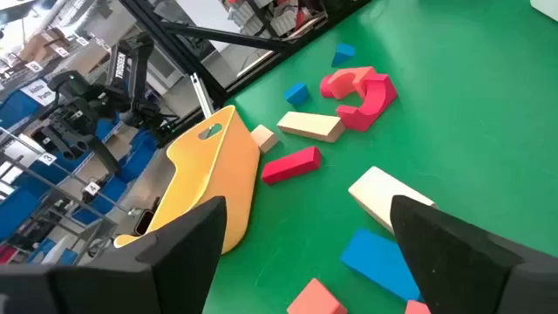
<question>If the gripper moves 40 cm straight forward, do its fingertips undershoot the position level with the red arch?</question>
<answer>No.</answer>
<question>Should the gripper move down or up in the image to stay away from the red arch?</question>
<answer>down</answer>
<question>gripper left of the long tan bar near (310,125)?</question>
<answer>Yes.</answer>
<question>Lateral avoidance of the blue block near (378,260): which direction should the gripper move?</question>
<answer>left</answer>
